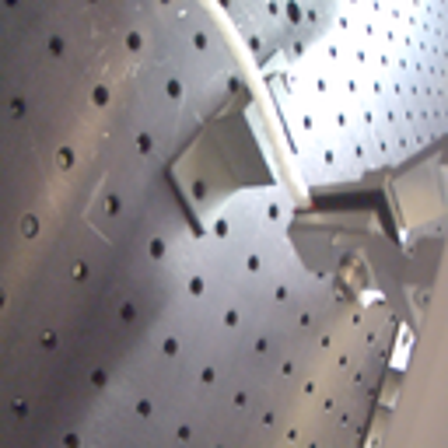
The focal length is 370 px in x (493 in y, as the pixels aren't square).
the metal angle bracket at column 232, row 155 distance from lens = 17.0 centimeters
